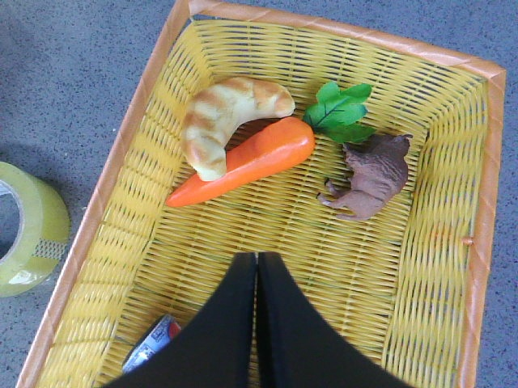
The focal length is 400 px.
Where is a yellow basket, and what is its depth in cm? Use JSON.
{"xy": [396, 279], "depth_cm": 34.4}
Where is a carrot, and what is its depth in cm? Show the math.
Pixel: (285, 143)
Edges: (167, 198), (312, 131)
Size in the image = √((312 - 167)² + (198 - 131)²) = 160 px
Actual size ≈ 14.0 cm
Distance from the camera = focal length · actual size / size in the image = 400 · 14.0 / 160 = 35.0 cm
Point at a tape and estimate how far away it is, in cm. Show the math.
Pixel: (38, 248)
Edges: (34, 177), (34, 285)
Size in the image = 285 - 177 = 108 px
Actual size ≈ 9.3 cm
Distance from the camera = focal length · actual size / size in the image = 400 · 9.3 / 108 = 34.4 cm
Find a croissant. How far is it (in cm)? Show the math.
Pixel: (238, 100)
Edges: (185, 157), (268, 81)
Size in the image = √((268 - 185)² + (157 - 81)²) = 113 px
Actual size ≈ 10.1 cm
Distance from the camera = focal length · actual size / size in the image = 400 · 10.1 / 113 = 35.8 cm
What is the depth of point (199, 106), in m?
0.333
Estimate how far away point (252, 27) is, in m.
0.348
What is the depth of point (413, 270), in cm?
33.4
